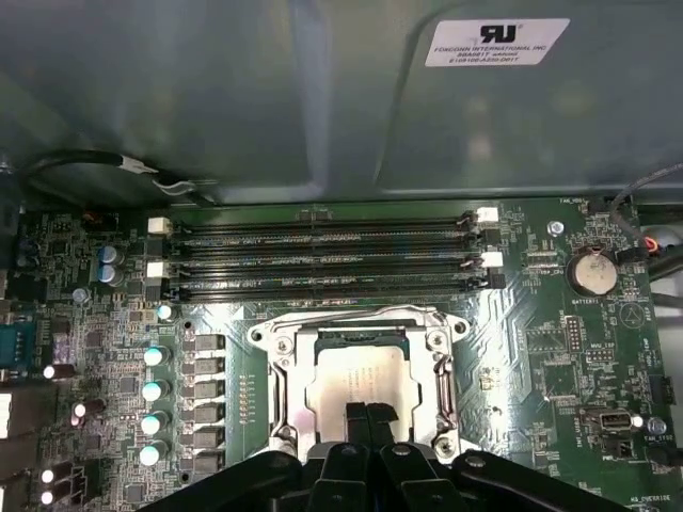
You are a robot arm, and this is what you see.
How far off is the coin battery at (x=589, y=272) from whoever took this picture? Use meters. No need to be exact. Number only.
0.20
Is the cpu cover at (x=283, y=368) less than 0.34 meters from the camera? Return a boolean.
true
Give the depth of the spot at pixel (x=157, y=51) relative to the camera. Use meters. No need to be exact. Number only.
0.10
Estimate, in the real 3D scene, the distance from the coin battery at (x=589, y=272) to the cpu cover at (x=283, y=368). Use meters. No need to be exact. Number only.
0.15
Looking at this photo, what's the depth of the spot at pixel (x=123, y=340)? Use meters. No need to be exact. Number only.
0.19
how far past the spot at pixel (x=463, y=52) is the spot at pixel (x=54, y=250), depth-wise
Use meters. No need to be exact. Number only.
0.09
Based on this photo, what's the distance between the spot at pixel (x=157, y=51) and the spot at pixel (x=463, y=52)? Use meters. No need to be exact. Number only.
0.08
camera to the spot at pixel (x=316, y=366) distance pls
Use meters. No need to be exact. Number only.
0.19
